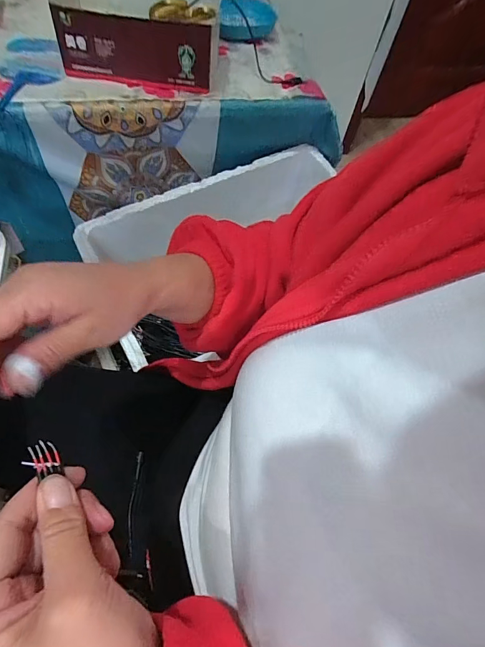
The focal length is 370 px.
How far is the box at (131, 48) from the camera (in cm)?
59.1
